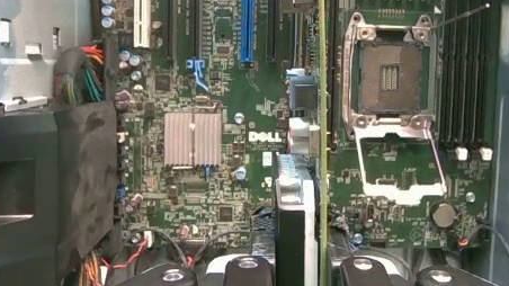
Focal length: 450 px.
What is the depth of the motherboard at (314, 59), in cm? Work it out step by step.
True size ~ 30.2 cm
Opposite edges: (119, 59), (493, 59)
Size in pixels = 493 - 119 = 374 px
Depth = focal length * true size / size in pixels = 450 * 30.2 / 374 = 36.3 cm
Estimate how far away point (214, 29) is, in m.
0.353
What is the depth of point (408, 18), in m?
0.359
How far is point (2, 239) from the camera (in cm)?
21.9
